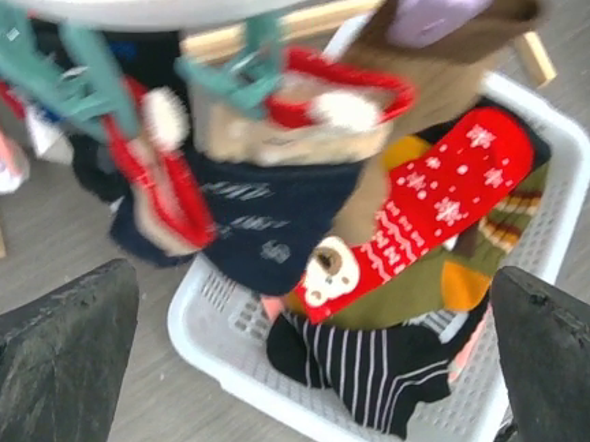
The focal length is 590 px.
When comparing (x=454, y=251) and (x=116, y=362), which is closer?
(x=116, y=362)

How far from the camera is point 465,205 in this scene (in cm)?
50.5

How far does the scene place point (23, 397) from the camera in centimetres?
9.5

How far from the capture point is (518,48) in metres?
0.666

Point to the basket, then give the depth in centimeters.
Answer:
(563, 160), 54.0 centimeters

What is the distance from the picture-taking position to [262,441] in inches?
20.79

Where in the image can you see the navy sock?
(269, 227)

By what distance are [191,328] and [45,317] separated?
352 mm

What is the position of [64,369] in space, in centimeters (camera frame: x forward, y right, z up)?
(10.9, -4.1, -2.7)

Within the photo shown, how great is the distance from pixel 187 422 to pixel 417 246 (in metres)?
0.251

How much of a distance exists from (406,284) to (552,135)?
203mm

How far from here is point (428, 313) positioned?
0.510 m

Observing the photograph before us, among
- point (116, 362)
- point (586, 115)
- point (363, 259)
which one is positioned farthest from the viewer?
point (586, 115)

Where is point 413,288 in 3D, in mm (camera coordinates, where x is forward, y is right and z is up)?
(496, 100, -57)

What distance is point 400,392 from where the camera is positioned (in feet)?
1.629

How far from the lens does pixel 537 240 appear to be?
20.52 inches

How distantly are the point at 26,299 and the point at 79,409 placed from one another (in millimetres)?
462

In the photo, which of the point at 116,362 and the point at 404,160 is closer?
the point at 116,362

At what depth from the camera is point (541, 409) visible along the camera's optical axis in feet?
0.371
